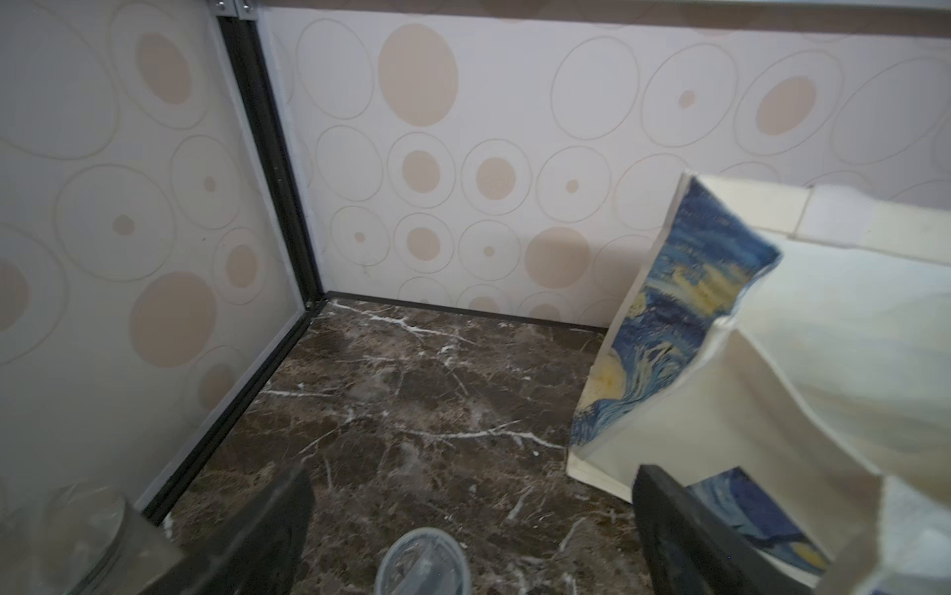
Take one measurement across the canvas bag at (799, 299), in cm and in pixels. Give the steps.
Physical size ≈ 18.6 cm
Edge pixels: (756, 482), (826, 189)
Size in the image = √((826 − 756)² + (482 − 189)²) = 301 px
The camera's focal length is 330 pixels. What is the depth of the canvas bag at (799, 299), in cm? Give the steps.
Distance from the camera = focal length × physical size ÷ size in the image = 330 × 18.6 ÷ 301 = 20.4 cm
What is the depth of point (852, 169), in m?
0.42
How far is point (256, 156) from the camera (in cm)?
47.4
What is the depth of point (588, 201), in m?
0.49
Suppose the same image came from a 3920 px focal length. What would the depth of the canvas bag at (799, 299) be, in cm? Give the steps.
Distance from the camera = focal length × physical size ÷ size in the image = 3920 × 18.6 ÷ 301 = 242.2 cm
